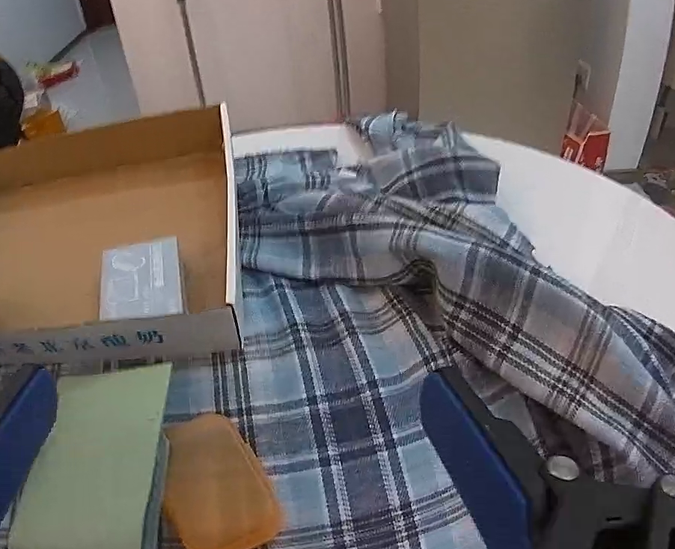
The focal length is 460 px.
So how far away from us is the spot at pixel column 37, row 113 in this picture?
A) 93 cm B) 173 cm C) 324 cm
B)
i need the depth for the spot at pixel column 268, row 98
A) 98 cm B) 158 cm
B)
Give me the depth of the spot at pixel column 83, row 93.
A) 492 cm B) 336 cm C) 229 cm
C)
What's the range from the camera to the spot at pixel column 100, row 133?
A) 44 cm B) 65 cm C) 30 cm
C)
